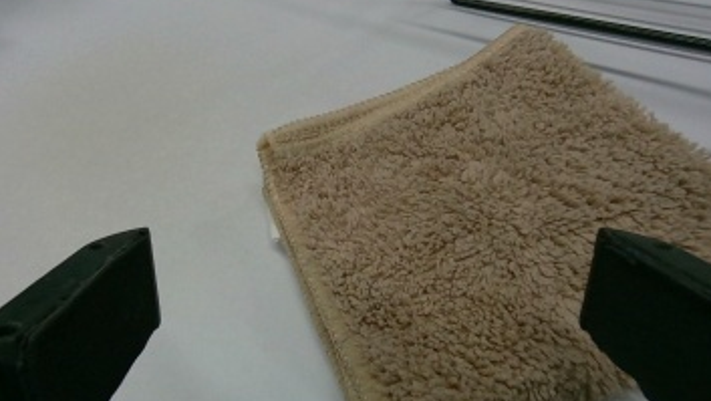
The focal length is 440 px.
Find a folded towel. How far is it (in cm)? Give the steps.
Position in the image: (494, 273)
Edges: (316, 320), (707, 154)
Size in pixels = sqrt((707 - 316)^2 + (320 - 154)^2) = 425 px
Actual size: about 14.2 cm
Distance = focal length * actual size / size in pixels = 440 * 14.2 / 425 = 14.7 cm
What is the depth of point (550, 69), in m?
0.176
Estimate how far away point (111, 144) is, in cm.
23.6
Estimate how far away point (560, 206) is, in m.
0.145
